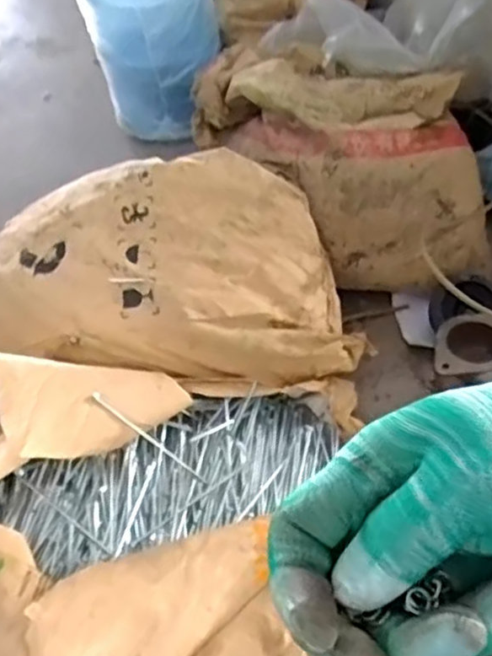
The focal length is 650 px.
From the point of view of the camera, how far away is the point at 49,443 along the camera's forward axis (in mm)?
805

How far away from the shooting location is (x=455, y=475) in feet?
0.693

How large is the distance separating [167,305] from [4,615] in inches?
16.13

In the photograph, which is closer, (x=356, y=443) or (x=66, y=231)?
(x=356, y=443)

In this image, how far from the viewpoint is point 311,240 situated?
38.53 inches

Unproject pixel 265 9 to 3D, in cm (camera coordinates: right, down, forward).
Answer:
(4.6, -70.2, 146.2)

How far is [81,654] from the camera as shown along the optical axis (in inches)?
26.91

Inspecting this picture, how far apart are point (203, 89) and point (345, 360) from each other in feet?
1.866

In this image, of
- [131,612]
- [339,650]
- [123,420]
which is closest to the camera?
[339,650]

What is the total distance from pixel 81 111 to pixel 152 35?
60.9 centimetres

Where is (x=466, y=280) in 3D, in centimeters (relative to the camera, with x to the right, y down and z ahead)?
(35.0, -7.5, 101.2)

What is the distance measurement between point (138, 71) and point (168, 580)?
1101 mm

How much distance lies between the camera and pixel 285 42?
1.221m

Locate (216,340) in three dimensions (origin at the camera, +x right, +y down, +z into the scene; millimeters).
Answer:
(-39, 17, 903)

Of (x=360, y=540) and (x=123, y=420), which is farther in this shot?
(x=123, y=420)

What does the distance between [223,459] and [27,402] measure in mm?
260

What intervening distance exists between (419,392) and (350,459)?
808mm

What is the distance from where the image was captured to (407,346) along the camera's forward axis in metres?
1.041

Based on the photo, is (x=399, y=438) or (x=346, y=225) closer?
(x=399, y=438)

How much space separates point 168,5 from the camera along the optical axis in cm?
133.3

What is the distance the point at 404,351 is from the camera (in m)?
1.039

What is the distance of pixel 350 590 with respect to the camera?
228mm

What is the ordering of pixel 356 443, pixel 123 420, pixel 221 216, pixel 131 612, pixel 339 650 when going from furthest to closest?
pixel 221 216 > pixel 123 420 > pixel 131 612 > pixel 356 443 > pixel 339 650
